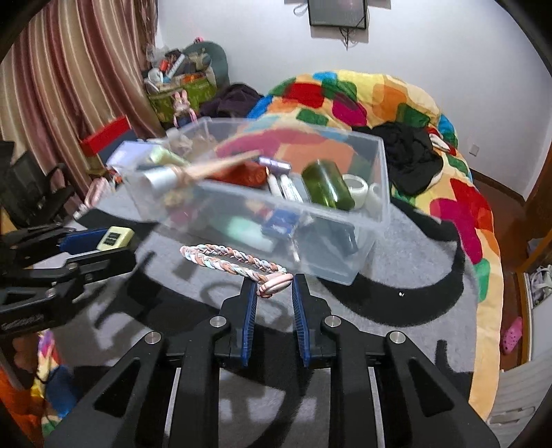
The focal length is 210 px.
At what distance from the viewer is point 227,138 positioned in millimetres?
289

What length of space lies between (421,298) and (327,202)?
12.5 centimetres

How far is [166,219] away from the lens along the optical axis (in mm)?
213

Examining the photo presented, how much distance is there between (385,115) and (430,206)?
443 mm

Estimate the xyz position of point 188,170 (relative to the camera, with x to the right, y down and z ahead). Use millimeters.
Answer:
(-65, -46, 155)

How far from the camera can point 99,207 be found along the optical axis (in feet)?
0.850

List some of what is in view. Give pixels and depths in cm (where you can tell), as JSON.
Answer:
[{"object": "bin", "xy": [376, 221]}, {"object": "colourful patchwork quilt", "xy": [362, 100], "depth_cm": 63.9}, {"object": "striped curtain", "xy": [69, 86]}, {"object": "green bottle", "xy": [328, 186], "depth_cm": 19.3}, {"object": "braided pastel rope", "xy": [228, 258]}]

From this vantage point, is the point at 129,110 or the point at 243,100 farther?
the point at 129,110

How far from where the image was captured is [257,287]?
0.108m

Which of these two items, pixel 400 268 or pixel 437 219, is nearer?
pixel 400 268

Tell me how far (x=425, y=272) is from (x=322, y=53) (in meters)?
1.673

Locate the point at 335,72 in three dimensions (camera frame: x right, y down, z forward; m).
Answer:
(0.265, -0.645, 0.677)

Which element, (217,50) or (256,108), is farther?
(217,50)

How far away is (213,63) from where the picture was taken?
133.9 cm

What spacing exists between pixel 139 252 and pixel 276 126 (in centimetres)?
22.2

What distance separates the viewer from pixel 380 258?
0.593 feet

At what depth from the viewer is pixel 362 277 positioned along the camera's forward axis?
0.169 metres

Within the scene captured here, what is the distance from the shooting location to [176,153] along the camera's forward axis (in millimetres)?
255
